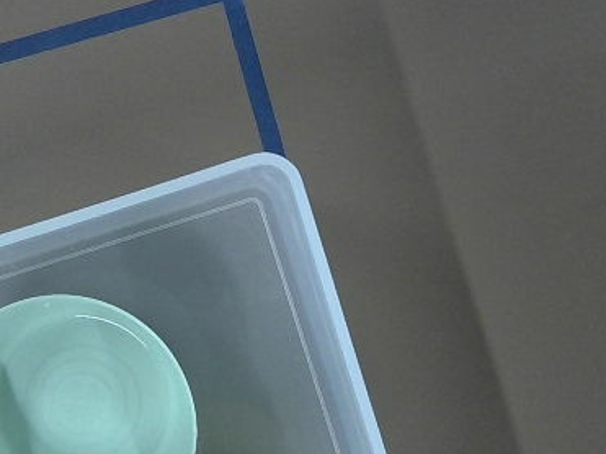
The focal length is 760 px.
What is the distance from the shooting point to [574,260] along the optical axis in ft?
1.28

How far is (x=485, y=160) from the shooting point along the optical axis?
1.264 feet

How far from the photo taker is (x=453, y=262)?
38.7 centimetres

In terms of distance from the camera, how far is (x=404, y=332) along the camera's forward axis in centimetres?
38.7

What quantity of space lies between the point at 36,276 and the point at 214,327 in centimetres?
9.3

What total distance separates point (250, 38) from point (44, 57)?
10.4cm

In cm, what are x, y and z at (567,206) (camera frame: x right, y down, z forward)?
(13.0, -1.0, 38.9)

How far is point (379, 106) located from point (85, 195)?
0.503 feet

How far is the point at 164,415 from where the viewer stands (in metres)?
0.37

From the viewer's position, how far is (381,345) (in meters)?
0.39

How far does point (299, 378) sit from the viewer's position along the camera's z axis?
384mm

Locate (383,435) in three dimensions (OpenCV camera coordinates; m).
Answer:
(0.039, 0.103, 0.389)

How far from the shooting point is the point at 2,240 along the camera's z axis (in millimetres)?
370

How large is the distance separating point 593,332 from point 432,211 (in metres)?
0.10

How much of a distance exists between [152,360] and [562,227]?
0.698 feet

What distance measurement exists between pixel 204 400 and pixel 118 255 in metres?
0.09

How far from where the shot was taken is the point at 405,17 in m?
0.38

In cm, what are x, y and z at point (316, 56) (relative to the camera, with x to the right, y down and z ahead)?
(0.6, -8.5, 37.7)
